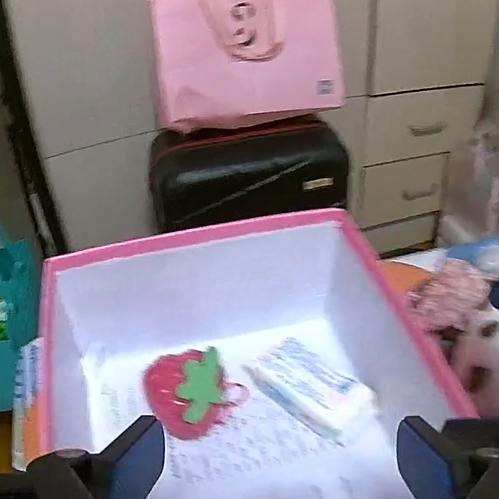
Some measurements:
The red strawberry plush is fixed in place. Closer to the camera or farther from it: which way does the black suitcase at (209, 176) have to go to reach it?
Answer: Closer
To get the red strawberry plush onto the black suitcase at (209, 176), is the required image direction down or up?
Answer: Up
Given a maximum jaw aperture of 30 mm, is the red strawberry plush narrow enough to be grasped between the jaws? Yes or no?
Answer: No
